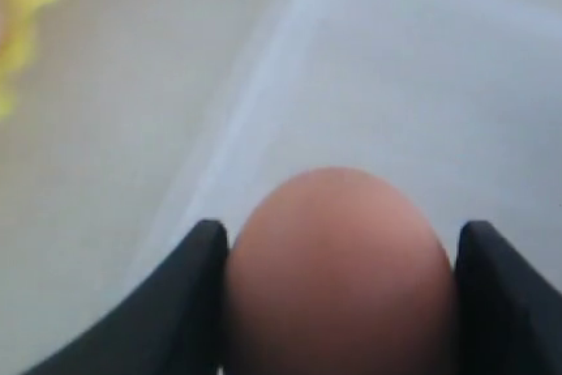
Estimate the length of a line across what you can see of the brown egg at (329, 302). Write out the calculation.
Physical size ≈ 3.6 cm
Edges: (226, 302), (455, 302)
Size in the image = 455 − 226 = 229 px
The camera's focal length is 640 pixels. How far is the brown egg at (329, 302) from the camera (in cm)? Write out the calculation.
Depth = focal length × physical size ÷ size in the image = 640 × 3.6 ÷ 229 = 10.1 cm
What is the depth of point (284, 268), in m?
0.095
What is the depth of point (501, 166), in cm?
27.1
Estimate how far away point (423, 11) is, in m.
0.302
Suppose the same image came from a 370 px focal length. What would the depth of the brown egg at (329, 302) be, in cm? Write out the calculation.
Depth = focal length × physical size ÷ size in the image = 370 × 3.6 ÷ 229 = 5.8 cm
